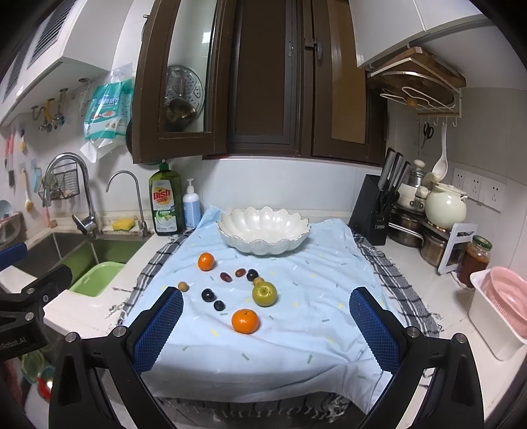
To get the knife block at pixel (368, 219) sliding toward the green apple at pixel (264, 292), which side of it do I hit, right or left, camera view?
Right.
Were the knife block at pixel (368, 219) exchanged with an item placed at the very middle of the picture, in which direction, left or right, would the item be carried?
Right.
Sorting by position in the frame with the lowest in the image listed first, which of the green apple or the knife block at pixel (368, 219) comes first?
The green apple.
